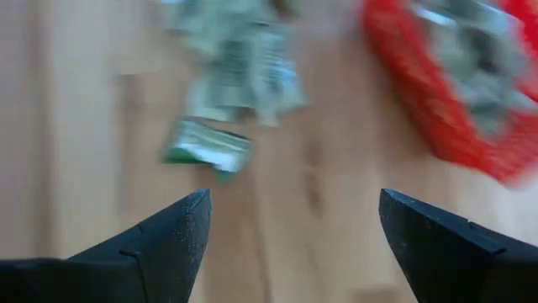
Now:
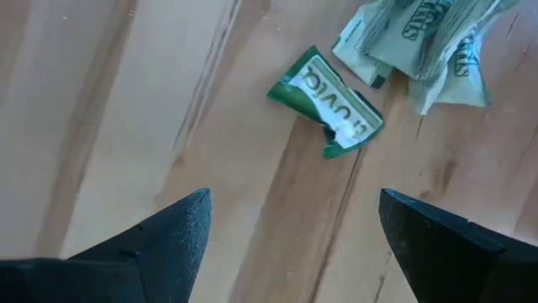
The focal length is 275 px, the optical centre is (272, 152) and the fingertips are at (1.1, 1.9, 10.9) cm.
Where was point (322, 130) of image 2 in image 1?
[213, 167]
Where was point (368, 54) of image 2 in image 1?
[217, 105]
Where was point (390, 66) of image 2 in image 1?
[234, 106]
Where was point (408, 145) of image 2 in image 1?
[279, 149]
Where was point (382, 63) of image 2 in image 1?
[228, 107]
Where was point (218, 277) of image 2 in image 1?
out of view
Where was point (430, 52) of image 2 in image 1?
[252, 88]
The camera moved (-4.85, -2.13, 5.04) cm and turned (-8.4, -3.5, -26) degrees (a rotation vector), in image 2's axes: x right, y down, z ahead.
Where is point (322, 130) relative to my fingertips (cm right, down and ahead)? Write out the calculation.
Match in image 1: (213, 167)
Lens distortion: small
Without the rotation = (213, 167) rotated by (8.4, 3.5, 26) degrees = (238, 104)
Parallax in x = 238 - 322 = -84 px
Pixels from centre = 238 - 272 = -34 px
Depth = (focal length * move right - pixels from centre * move ahead) / parallax = (275 * (-4.85) - (-34) * 5.04) / (-84) = (-1333.75 - (-171.36)) / (-84) = -1162.39 / (-84) = 13.8 cm
Right of the camera = (x - centre x) * depth / focal length = (322 - 272) * 13.8 / 275 = 2.5 cm
Down from the camera = (y - centre y) * depth / focal length = (130 - 152) * 13.8 / 275 = -1.1 cm
From the fingertips = (right, down, depth) - fingertips = (2.5, -1.1, 13.8) - (1.1, 1.9, 10.9) = (1.4, -3.0, 2.9) cm
Between the fingers? no
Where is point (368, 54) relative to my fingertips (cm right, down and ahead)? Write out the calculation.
Match in image 1: (217, 105)
Lens distortion: small
Without the rotation = (217, 105) rotated by (8.4, 3.5, 26) degrees = (268, 47)
Parallax in x = 268 - 368 = -100 px
Pixels from centre = 268 - 272 = -4 px
Depth = (focal length * move right - pixels from centre * move ahead) / parallax = (275 * (-4.85) - (-4) * 5.04) / (-100) = (-1333.75 - (-20.16)) / (-100) = -1313.59 / (-100) = 13.1 cm
Right of the camera = (x - centre x) * depth / focal length = (368 - 272) * 13.1 / 275 = 4.6 cm
Down from the camera = (y - centre y) * depth / focal length = (54 - 152) * 13.1 / 275 = -4.7 cm
From the fingertips = (right, down, depth) - fingertips = (4.6, -4.7, 13.1) - (1.1, 1.9, 10.9) = (3.5, -6.6, 2.2) cm
Between the fingers? no
